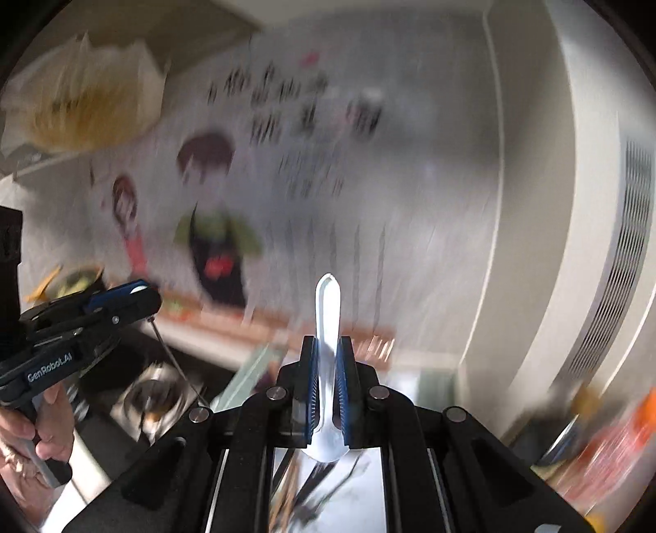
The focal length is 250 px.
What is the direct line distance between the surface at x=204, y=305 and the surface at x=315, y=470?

48.8 cm

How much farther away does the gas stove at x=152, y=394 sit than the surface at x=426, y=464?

35.3 cm

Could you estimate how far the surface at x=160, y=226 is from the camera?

55.0 cm

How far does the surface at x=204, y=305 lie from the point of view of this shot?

61.5 cm

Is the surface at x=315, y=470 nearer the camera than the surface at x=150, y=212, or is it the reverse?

the surface at x=315, y=470

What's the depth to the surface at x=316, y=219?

41.5 cm

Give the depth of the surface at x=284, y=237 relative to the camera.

44.8 cm

